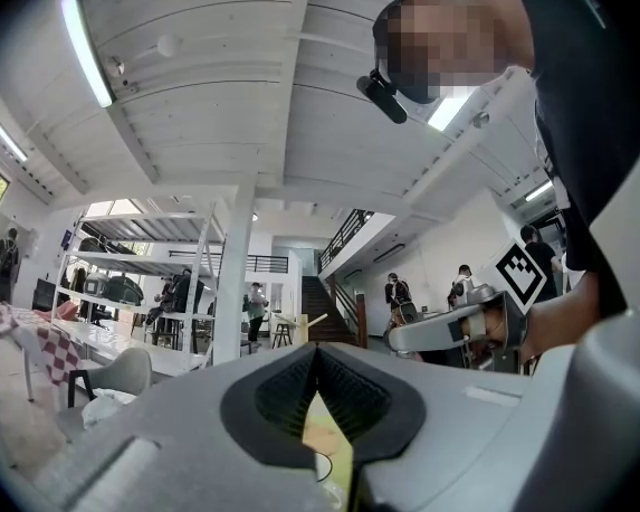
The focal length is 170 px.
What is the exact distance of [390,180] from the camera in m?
2.467

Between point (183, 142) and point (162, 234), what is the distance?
120.2cm

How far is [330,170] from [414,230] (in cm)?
290.8

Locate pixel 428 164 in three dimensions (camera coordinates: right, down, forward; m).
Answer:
(1.609, -1.361, 2.100)

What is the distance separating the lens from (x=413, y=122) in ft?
5.000

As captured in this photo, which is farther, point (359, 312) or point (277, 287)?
point (277, 287)

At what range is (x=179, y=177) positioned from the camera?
6.426 ft

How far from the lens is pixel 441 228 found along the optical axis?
340.2 centimetres

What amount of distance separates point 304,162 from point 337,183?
65.9cm

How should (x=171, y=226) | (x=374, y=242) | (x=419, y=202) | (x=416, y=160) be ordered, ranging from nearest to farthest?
1. (x=171, y=226)
2. (x=416, y=160)
3. (x=419, y=202)
4. (x=374, y=242)

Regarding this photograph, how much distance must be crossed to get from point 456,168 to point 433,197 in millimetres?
748

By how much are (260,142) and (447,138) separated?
7.802ft

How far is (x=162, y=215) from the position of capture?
123.2 cm

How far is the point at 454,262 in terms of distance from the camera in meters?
3.087

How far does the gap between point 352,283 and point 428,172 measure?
4747 millimetres

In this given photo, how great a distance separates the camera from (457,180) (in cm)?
229.1

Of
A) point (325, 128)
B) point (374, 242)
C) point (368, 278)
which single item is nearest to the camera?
point (325, 128)

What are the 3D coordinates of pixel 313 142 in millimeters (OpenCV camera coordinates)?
(-76, -1394, 1851)

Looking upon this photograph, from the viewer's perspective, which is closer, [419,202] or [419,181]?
[419,181]

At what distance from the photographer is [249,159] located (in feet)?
6.639

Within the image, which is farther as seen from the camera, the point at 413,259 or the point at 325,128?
the point at 413,259

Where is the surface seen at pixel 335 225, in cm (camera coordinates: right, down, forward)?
(71.6, -141.1, 762.0)

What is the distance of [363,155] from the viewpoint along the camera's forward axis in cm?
204.3
